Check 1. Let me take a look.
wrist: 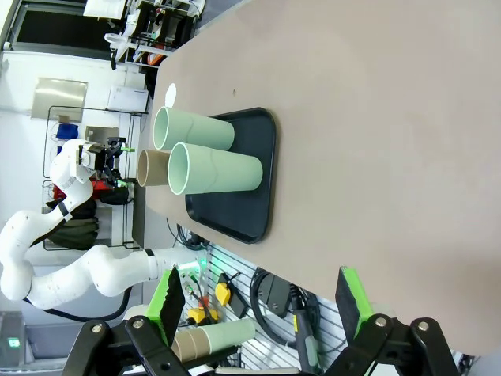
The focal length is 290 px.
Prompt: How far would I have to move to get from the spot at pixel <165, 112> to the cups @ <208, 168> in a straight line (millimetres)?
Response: 180

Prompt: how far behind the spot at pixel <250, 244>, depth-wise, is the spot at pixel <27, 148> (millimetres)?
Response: 2574

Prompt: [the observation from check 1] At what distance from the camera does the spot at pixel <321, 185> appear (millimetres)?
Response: 431

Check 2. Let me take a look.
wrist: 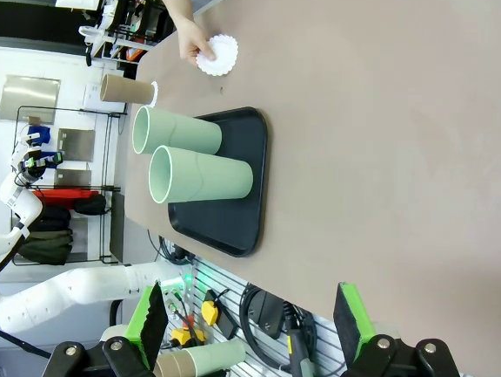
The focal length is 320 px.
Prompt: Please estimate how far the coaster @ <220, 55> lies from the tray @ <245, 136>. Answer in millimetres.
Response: 211

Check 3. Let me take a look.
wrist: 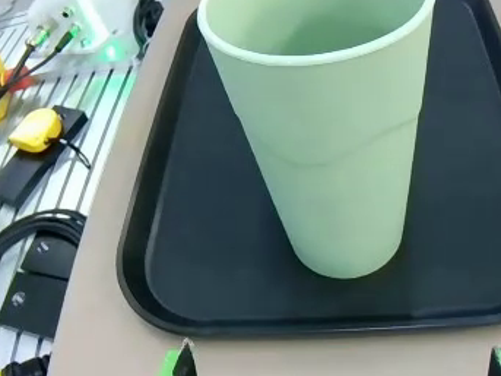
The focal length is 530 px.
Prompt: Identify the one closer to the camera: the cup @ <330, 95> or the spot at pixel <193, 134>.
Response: cup @ <330, 95>

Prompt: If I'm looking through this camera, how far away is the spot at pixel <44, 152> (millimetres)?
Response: 621

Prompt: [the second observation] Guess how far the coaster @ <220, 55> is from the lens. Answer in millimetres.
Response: 634

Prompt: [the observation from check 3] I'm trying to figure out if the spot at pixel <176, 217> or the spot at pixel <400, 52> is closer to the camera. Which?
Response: spot at pixel <400, 52>

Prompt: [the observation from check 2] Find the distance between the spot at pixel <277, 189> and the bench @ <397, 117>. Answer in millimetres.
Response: 221

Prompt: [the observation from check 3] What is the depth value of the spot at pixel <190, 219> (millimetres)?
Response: 336

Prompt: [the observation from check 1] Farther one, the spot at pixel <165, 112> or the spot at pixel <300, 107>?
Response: spot at pixel <165, 112>

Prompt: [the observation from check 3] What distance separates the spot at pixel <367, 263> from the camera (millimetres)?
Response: 274

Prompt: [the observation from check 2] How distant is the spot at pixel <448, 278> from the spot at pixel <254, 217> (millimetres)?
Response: 326

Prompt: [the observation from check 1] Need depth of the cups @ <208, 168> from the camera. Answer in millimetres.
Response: 456

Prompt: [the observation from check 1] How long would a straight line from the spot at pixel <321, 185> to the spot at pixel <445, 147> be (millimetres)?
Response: 198

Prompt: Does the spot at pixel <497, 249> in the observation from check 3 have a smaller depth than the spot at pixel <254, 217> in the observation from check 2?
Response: Yes

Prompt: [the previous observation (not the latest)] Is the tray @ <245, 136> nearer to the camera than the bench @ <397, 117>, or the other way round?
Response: bench

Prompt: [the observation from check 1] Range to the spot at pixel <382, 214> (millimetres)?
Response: 348

